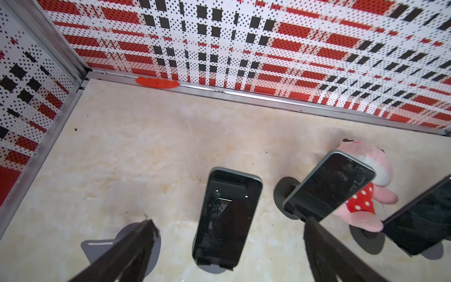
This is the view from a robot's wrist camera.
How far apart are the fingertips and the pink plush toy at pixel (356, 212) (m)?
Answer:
Something like 0.346 meters.
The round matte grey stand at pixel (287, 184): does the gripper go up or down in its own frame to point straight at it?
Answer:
Go down.
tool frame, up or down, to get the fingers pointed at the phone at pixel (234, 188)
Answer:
It's down in the gripper's frame.
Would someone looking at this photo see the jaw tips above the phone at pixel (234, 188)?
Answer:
No.
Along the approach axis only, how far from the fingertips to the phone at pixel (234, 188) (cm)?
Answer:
I'd say 9.4 centimeters.
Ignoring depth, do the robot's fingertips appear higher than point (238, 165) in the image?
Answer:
No.
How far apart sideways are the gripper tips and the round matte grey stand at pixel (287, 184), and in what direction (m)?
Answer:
Best guess: 0.141 meters right.
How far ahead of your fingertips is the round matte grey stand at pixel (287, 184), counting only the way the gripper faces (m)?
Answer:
Approx. 0.227 meters.
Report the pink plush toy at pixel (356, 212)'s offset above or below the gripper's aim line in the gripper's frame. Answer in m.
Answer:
Shift 0.174 meters down.
